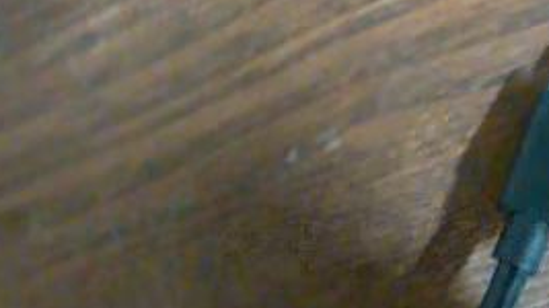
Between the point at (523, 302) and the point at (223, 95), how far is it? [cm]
Just about 5.6 cm.
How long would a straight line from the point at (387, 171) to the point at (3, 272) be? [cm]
Close to 6.6 cm.
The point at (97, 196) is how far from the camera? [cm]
Roughly 11.2 cm from the viewpoint.
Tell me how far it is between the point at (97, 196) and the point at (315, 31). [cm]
I'd say 4.4 cm.
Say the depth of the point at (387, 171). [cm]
Around 10.1 cm.
